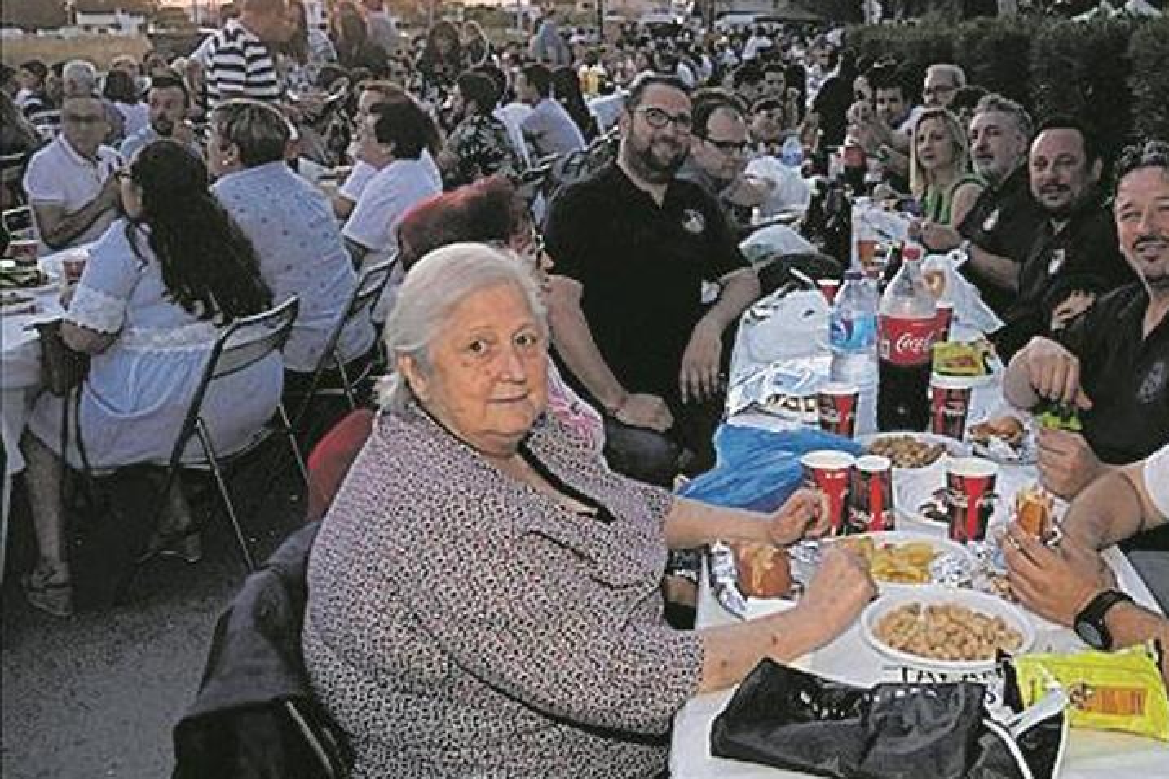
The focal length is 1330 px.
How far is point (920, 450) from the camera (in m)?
2.890
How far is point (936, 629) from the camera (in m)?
2.111
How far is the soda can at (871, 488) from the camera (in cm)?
243.6
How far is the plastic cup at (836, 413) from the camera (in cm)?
292.8
